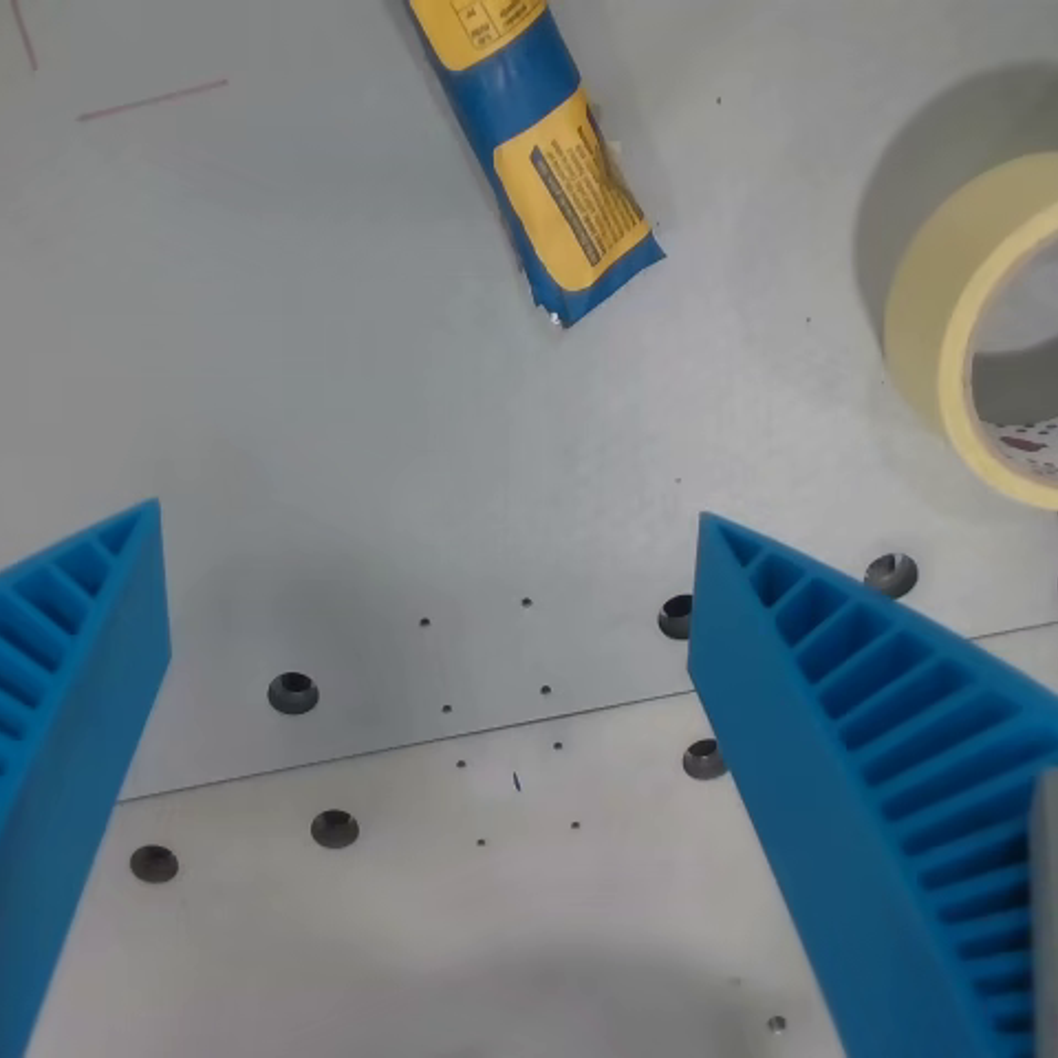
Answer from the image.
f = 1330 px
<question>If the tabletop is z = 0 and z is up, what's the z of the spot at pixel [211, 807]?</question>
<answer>approx. 0.0 centimetres</answer>
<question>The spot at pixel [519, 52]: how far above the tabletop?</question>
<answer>approx. 3.3 centimetres</answer>
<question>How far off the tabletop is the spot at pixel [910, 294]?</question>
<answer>approx. 1.6 centimetres</answer>
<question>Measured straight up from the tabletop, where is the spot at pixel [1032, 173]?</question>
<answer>approx. 1.9 centimetres</answer>
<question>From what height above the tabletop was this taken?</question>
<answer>approx. 40.9 centimetres</answer>
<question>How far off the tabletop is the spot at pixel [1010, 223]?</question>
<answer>approx. 4.2 centimetres</answer>
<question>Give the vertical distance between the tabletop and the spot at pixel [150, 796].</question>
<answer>approx. 0.0 centimetres</answer>
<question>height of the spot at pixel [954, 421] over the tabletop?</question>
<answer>approx. 5.1 centimetres</answer>
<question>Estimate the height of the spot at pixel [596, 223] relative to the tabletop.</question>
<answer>approx. 2.7 centimetres</answer>
